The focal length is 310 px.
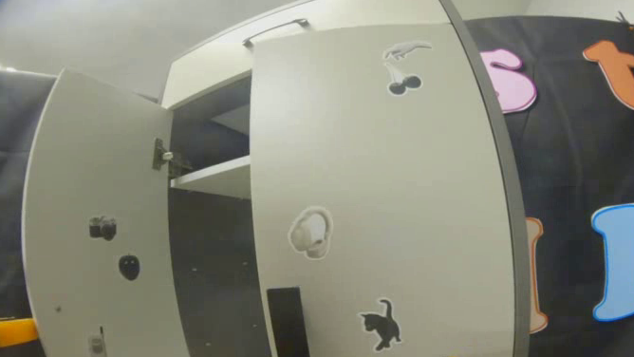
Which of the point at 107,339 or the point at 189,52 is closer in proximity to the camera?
the point at 107,339

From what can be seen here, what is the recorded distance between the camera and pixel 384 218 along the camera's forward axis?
0.214 meters

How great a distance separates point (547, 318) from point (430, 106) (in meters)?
0.576

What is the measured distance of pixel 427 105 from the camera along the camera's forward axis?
0.230 metres

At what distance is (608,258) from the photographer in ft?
1.257

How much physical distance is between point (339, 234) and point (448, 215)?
0.273ft

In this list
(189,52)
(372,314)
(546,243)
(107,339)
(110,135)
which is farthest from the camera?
(189,52)

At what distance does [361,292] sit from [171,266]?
377 mm

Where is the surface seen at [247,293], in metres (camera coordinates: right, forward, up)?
(-0.163, 0.622, -0.282)

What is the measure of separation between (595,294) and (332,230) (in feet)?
1.995

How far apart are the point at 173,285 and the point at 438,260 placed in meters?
0.428

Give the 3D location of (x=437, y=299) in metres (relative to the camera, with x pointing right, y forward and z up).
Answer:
(0.088, 0.194, -0.099)

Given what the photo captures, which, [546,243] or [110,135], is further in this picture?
[546,243]

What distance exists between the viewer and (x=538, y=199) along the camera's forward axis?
50.8 cm

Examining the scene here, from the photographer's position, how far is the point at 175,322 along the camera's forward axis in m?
0.414

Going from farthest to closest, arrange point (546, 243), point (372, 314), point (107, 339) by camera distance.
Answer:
1. point (546, 243)
2. point (107, 339)
3. point (372, 314)

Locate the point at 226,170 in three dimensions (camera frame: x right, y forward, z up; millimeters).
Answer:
(-143, 471, 19)

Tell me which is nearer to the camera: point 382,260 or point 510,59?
point 382,260

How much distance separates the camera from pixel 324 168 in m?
0.230

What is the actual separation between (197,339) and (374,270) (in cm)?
42.8

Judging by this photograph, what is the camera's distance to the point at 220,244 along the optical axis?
1.954ft

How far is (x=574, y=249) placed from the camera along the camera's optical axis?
44.0cm

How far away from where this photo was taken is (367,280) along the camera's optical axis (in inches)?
8.08
